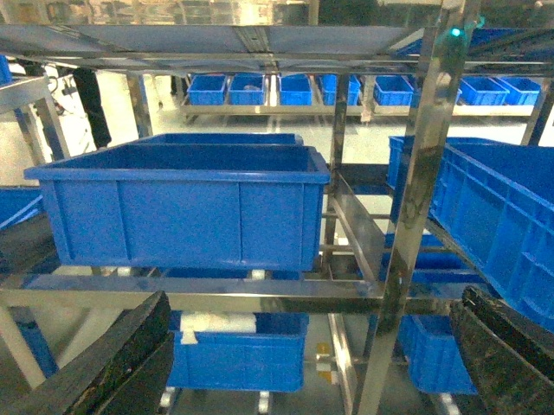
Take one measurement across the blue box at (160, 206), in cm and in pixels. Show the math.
Actual span ~ 44.1 cm
Endpoints: (45, 205), (321, 208)
Apparent span = sqrt((321 - 45)**2 + (208 - 205)**2) = 276 px
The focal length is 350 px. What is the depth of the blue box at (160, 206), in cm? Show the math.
Distance from the camera = focal length * actual span / apparent span = 350 * 44.1 / 276 = 55.9 cm
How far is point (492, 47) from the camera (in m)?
0.536
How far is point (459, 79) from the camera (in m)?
0.374
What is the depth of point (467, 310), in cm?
9.4
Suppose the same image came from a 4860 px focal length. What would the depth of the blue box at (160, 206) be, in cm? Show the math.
Distance from the camera = focal length * actual span / apparent span = 4860 * 44.1 / 276 = 776.5 cm
